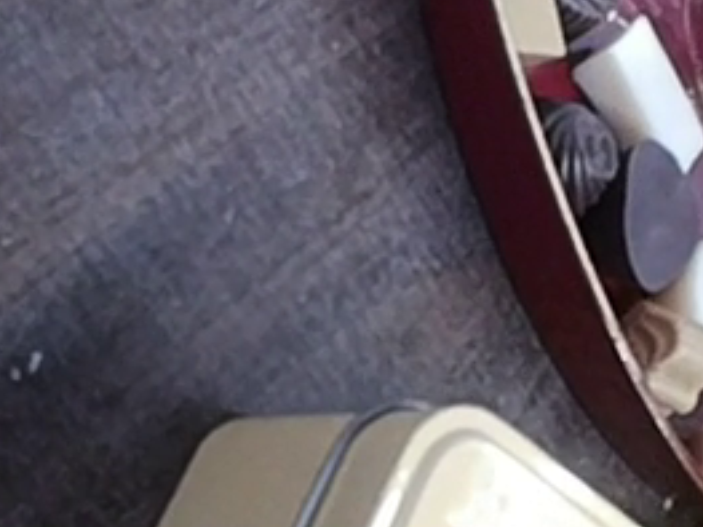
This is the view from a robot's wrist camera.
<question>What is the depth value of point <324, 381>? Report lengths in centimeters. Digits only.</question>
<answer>15.9</answer>
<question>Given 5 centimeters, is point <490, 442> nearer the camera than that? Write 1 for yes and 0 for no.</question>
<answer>0</answer>
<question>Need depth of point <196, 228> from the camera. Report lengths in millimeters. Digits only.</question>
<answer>148</answer>
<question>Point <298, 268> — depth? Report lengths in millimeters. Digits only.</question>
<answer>159</answer>
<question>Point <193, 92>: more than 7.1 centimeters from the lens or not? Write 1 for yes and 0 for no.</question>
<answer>1</answer>
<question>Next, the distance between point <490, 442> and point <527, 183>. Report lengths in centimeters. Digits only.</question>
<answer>7.6</answer>
